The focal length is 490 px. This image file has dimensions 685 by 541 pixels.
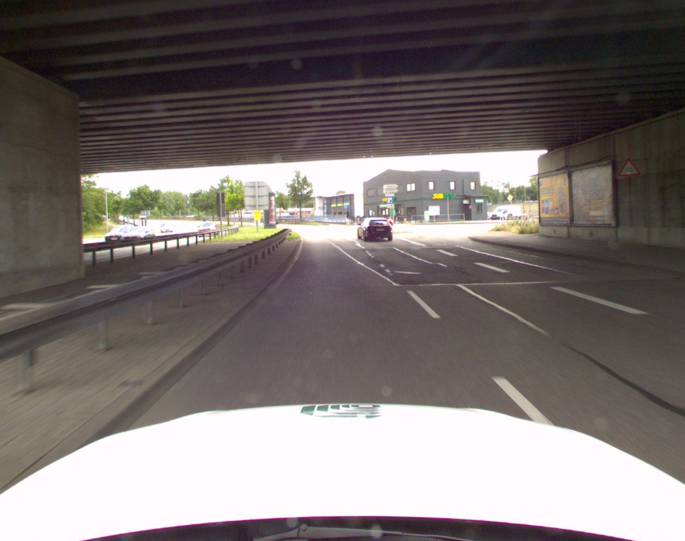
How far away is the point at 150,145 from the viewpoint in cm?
2154

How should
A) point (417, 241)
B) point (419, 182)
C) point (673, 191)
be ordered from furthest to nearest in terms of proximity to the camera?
point (419, 182) > point (417, 241) > point (673, 191)

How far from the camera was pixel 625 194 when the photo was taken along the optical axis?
20.1 meters

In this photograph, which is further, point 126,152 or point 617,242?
point 126,152

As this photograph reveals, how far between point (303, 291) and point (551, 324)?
211 inches

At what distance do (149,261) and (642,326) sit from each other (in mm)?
15510

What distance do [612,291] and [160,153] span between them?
21.6m

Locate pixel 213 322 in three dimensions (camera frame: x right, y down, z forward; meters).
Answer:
(-1.83, 0.71, 6.95)

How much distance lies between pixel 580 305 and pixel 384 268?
729 centimetres

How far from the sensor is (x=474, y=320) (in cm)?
744

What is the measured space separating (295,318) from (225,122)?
11.8 m

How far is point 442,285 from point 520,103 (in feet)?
26.7

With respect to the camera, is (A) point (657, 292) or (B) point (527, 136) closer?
(A) point (657, 292)

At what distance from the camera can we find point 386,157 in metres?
29.5

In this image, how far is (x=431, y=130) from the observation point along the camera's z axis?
812 inches

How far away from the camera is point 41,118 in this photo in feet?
34.3

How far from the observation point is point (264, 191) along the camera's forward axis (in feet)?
166

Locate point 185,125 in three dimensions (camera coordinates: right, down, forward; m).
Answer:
(-5.83, -5.35, 17.64)

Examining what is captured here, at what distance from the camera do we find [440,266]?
624 inches

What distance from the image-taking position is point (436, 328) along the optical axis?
702cm

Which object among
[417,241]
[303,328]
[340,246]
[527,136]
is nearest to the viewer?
[303,328]

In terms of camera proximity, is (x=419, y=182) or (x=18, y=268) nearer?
(x=18, y=268)

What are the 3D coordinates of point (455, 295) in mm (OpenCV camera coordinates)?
(2246, 471, 9886)
